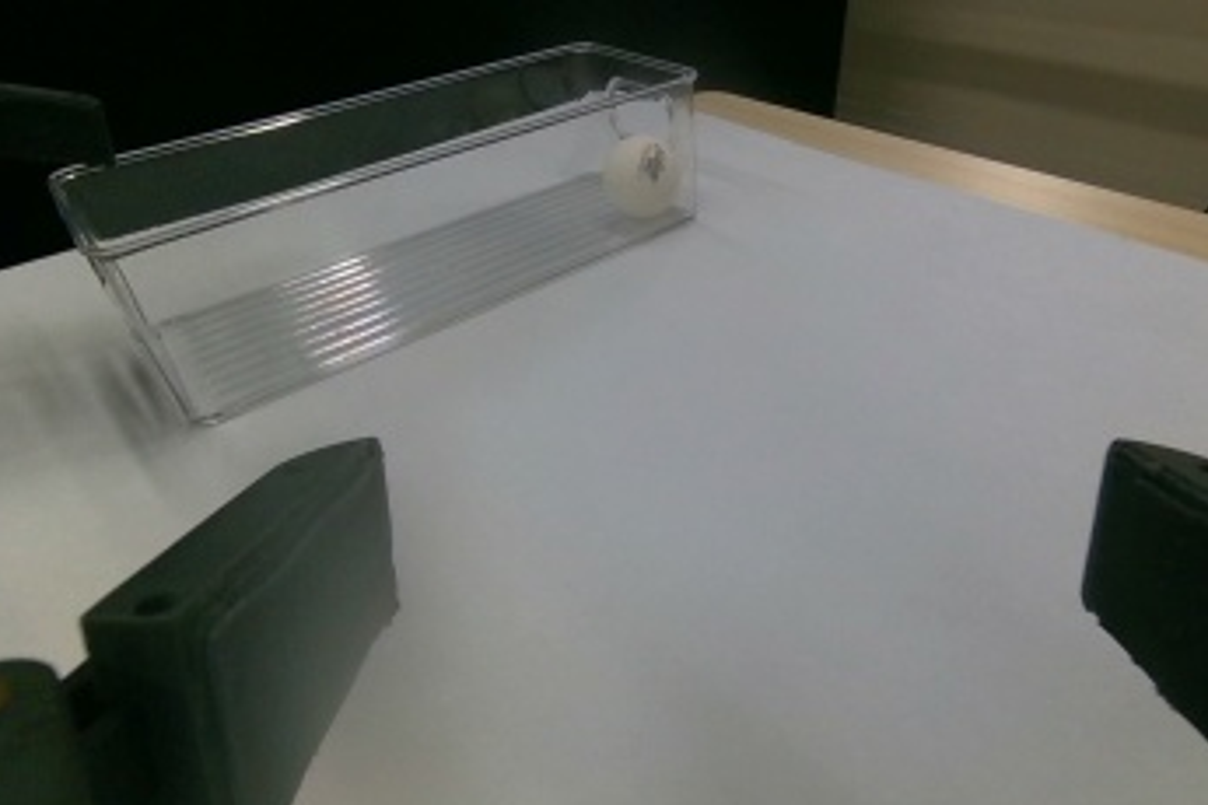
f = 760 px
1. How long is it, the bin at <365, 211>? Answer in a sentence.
The object referred to as the bin at <365, 211> is roughly 24.8 centimetres long.
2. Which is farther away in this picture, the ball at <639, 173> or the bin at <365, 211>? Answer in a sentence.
Of the ball at <639, 173> and the bin at <365, 211>, the one farther from the camera is the ball.
